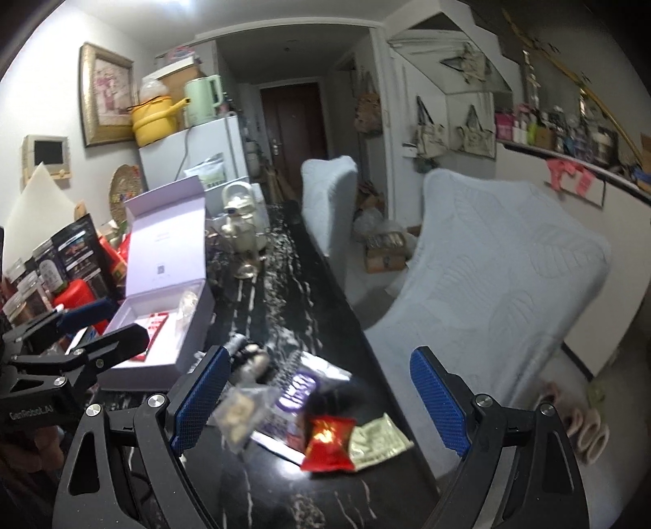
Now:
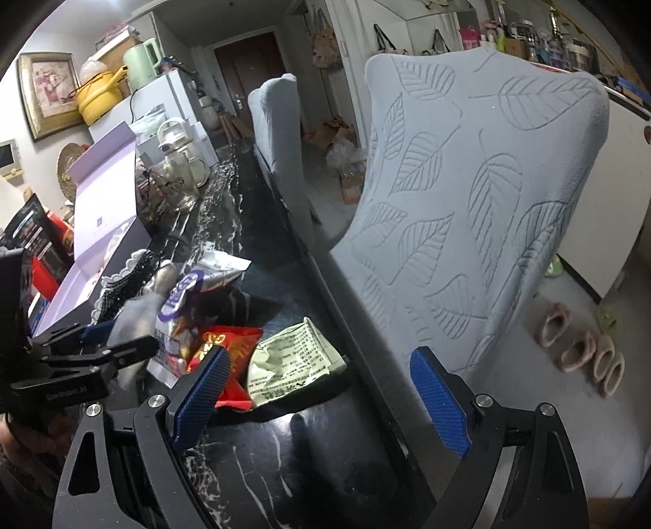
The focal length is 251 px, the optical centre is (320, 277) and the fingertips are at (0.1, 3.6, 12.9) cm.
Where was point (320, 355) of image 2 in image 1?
[396, 438]
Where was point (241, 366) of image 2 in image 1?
[343, 441]
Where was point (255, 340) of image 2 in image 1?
[354, 427]
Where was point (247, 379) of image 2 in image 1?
[349, 450]
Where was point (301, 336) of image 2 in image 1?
[384, 426]
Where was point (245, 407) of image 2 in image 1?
[349, 468]
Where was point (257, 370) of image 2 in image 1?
[355, 445]
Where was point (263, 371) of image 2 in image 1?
[360, 446]
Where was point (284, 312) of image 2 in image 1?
[365, 405]
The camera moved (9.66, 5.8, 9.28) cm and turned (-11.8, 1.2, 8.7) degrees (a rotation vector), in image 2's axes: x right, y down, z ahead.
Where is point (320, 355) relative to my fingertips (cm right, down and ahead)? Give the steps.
Same point in image 1: (396, 438)
Lens distortion: too large to triangulate
Depth by eye ~ 15.1 cm
Right of the camera ~ 0.0 cm
Down from the camera ~ 4.9 cm
From the fingertips = (right, down, depth) - fingertips = (0.0, 4.9, 15.1) - (0.1, 3.6, 12.9) = (-0.1, 1.3, 2.2) cm
If I closed now, would that point be between the fingertips? no
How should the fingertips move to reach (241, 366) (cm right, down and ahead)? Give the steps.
Same point in image 1: (343, 441)
Lens distortion: too large to triangulate
Depth by eye ~ 15.3 cm
Right of the camera ~ -5.3 cm
Down from the camera ~ 5.9 cm
From the fingertips = (right, down, depth) - fingertips = (-5.3, 5.9, 15.3) - (0.1, 3.6, 12.9) = (-5.4, 2.3, 2.4) cm
If I closed now, would that point be between the fingertips? no
